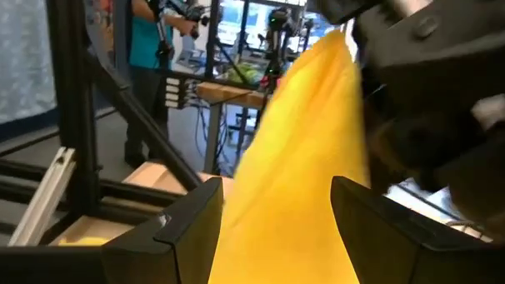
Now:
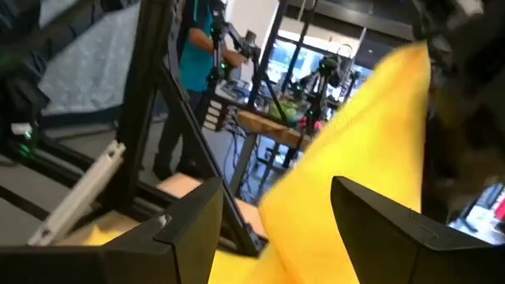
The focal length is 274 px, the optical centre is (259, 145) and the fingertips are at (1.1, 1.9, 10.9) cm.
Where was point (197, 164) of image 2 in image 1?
[154, 152]
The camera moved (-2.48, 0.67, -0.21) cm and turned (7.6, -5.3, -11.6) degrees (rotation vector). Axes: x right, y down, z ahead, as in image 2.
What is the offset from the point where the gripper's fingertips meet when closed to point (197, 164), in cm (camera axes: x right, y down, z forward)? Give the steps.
In image 1: (154, 152)
Lens distortion: small
Corrected for the turn = (154, 152) rotated by (-7.6, 5.3, 11.6) degrees = (178, 169)
Parallax in x = 178 - 197 = -19 px
Pixels from centre = 178 - 259 = -81 px
Depth = (focal length * move right - pixels from centre * move ahead) / parallax = (274 * (-2.48) - (-81) * (-0.21)) / (-19) = (-679.52 - 17.01) / (-19) = -696.53 / (-19) = 36.7 cm
Right of the camera = (x - centre x) * depth / focal length = (197 - 259) * 36.7 / 274 = -8.3 cm
Down from the camera = (y - centre y) * depth / focal length = (164 - 145) * 36.7 / 274 = 2.5 cm
Offset = (right, down, depth) - fingertips = (-8.3, 2.5, 36.7) - (1.1, 1.9, 10.9) = (-9.4, 0.6, 25.8) cm
Between the fingers? no
